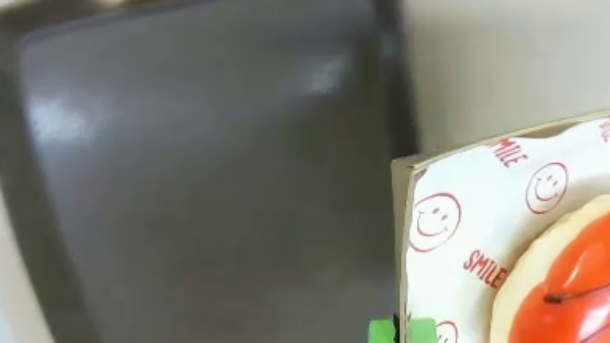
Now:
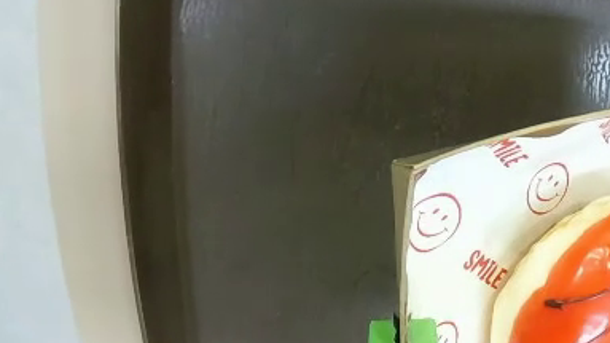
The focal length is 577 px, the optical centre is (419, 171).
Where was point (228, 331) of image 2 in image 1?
[116, 339]
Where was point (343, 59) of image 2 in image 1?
[126, 109]
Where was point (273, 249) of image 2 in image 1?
[124, 265]
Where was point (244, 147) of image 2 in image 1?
[83, 191]
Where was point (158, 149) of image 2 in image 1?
[30, 206]
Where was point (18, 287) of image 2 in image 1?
out of view
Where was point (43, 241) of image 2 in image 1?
out of view
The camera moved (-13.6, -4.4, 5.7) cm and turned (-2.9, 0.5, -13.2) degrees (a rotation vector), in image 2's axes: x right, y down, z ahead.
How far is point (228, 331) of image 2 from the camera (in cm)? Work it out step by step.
Match in image 1: (116, 339)
Lens distortion: too large to triangulate
Depth by eye ≈ 32.2 cm
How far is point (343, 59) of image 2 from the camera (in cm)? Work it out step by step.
Match in image 1: (126, 109)
Lens distortion: too large to triangulate
Depth by eye ≈ 26.8 cm
